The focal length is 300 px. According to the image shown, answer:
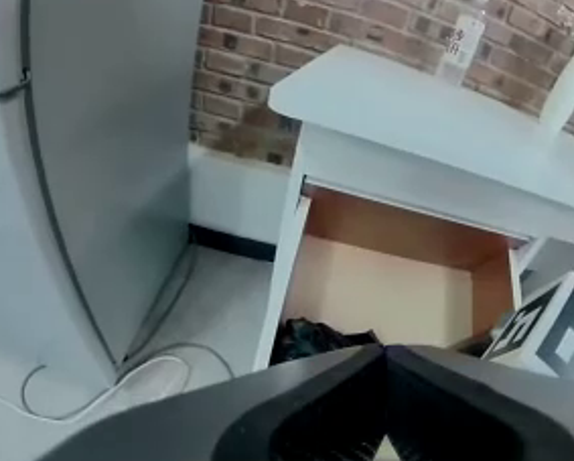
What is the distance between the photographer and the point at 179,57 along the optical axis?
63.7 cm

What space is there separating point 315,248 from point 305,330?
0.140 meters

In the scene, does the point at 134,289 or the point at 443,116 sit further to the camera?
the point at 134,289

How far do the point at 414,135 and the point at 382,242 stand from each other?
20.5 cm

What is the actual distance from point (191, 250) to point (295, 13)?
2.593 ft

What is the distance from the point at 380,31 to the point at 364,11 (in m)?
0.063

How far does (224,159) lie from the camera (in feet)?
2.984

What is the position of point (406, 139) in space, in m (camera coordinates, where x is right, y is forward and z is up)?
(0.088, 0.211, 0.069)

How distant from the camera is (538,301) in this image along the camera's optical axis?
0.433 feet

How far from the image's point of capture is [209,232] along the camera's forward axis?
1.059 meters

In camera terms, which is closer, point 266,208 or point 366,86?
point 366,86

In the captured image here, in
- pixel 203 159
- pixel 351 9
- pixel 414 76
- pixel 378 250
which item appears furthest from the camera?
pixel 203 159

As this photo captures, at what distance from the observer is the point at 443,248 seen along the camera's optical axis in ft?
1.230

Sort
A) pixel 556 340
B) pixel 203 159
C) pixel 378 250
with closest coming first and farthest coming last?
pixel 556 340 < pixel 378 250 < pixel 203 159

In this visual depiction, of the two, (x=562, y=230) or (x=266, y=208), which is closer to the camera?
(x=562, y=230)

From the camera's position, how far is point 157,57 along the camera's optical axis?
21.76 inches

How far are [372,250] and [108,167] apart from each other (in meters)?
0.467

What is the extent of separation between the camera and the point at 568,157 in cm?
35.2

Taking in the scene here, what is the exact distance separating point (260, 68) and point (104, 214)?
501 mm

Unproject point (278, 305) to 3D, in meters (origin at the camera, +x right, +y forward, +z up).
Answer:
(-0.009, 0.296, -0.071)

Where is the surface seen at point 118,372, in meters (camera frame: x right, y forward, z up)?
(-0.415, 0.716, -0.339)

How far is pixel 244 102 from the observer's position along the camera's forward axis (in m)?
0.811

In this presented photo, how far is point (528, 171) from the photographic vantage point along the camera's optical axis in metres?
0.231
